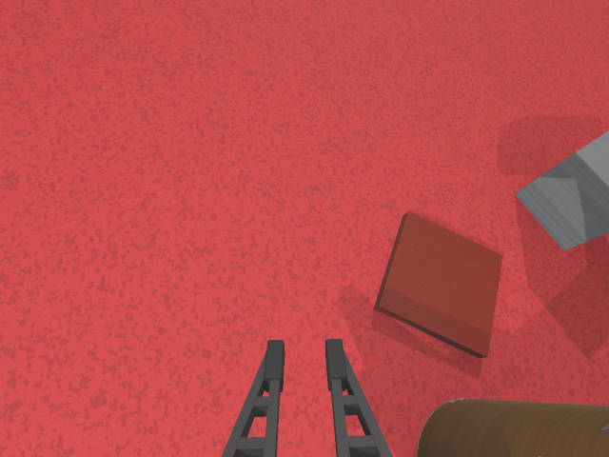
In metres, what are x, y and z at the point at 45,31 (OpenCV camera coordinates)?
(-0.150, -0.114, 0.203)

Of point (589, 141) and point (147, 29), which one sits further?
point (589, 141)

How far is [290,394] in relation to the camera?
0.495 feet

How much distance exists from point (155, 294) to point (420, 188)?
15.6 cm

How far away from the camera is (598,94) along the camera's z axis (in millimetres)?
284

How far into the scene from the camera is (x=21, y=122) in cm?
17.7

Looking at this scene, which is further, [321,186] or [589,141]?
[589,141]

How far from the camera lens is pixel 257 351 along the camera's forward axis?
0.155 metres

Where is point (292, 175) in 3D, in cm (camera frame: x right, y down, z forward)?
(-0.7, -3.0, 19.6)

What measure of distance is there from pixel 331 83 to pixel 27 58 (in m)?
0.175

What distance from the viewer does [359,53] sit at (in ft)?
0.814

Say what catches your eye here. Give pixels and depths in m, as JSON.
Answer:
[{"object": "cube", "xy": [573, 196], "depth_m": 0.194}, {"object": "tile", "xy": [442, 285], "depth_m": 0.179}]

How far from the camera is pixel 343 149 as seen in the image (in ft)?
0.690

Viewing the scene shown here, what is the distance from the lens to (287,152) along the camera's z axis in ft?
0.661

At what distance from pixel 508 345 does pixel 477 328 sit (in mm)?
24

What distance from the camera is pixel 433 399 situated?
0.530 feet

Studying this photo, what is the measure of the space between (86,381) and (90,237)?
6.2 cm

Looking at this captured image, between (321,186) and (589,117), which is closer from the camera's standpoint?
(321,186)
